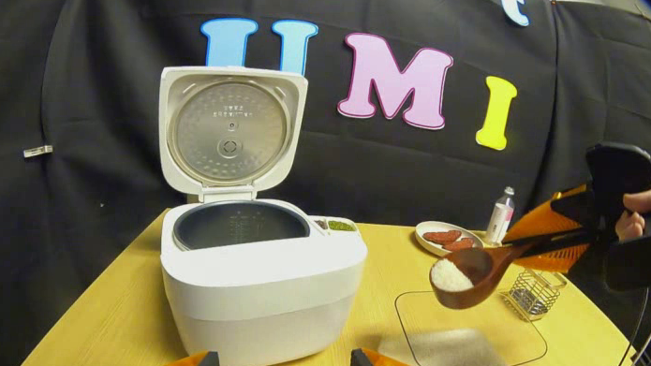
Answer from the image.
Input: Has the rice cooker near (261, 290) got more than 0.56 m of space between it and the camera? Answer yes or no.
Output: No.
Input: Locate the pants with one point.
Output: I can't tell, because I don't see any pants.
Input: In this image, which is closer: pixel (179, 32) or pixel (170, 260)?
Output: Pixel (170, 260).
